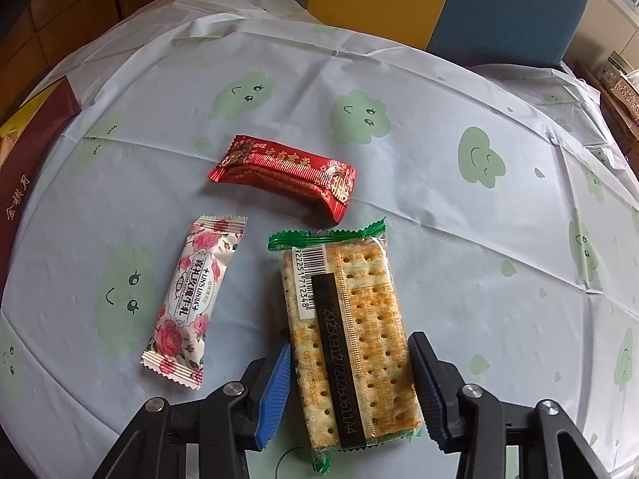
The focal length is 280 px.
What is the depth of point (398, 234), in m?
0.149
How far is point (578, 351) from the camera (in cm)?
14.2
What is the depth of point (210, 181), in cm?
14.0
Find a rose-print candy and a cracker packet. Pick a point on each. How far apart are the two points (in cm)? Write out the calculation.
Rose-print candy: pixel (175, 350), depth ≈ 9.8 cm
Cracker packet: pixel (354, 378), depth ≈ 10.0 cm
Offset across the image ≈ 7.8 cm
Depth offset = 10.0 - 9.8 = 0.2 cm
Distance = sqrt(offset across the image^2 + depth offset^2) = sqrt(7.8^2 + 0.2^2) = 7.8 cm
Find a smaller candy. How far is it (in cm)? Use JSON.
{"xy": [277, 168], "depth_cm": 13.3}
